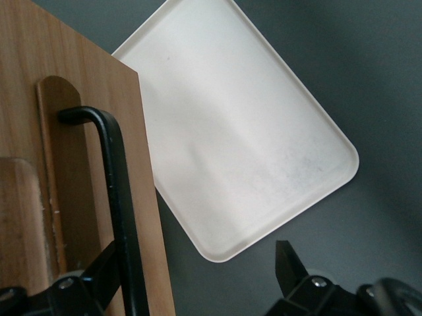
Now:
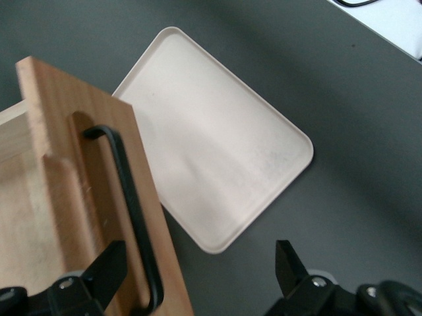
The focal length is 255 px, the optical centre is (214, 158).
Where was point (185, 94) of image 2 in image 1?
[209, 66]
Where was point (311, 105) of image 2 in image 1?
[366, 109]
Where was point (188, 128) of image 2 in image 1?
[206, 108]
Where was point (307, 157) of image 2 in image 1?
[348, 172]
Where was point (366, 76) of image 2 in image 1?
out of view
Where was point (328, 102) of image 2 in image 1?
[388, 110]
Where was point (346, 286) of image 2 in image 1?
on the gripper
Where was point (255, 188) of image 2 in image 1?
[276, 197]
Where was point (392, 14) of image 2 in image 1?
out of view
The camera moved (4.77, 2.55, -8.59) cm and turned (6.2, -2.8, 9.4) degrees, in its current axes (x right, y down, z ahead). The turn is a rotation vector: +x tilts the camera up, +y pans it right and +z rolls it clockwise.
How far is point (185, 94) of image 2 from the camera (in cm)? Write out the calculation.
Same point in image 1: (209, 66)
Lens distortion: small
With the camera's turn undone = (209, 66) rotated by (-6.2, 2.8, -9.4) degrees = (209, 97)
Parallax in x = 209 - 185 = 24 px
Pixels from centre = 209 - 214 = -5 px
Depth = (focal length * move right - pixels from centre * move ahead) / parallax = (255 * 4.77 - (-5) * (-8.59)) / 24 = (1216.35 - 42.95) / 24 = 1173.4 / 24 = 48.9 cm
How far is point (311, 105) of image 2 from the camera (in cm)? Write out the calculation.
Same point in image 1: (366, 109)
Lens distortion: small
With the camera's turn undone = (366, 109) rotated by (-6.2, 2.8, -9.4) degrees = (372, 111)
Parallax in x = 372 - 311 = 61 px
Pixels from centre = 372 - 214 = 158 px
Depth = (focal length * move right - pixels from centre * move ahead) / parallax = (255 * 4.77 - 158 * (-8.59)) / 61 = (1216.35 - (-1357.22)) / 61 = 2573.57 / 61 = 42.2 cm
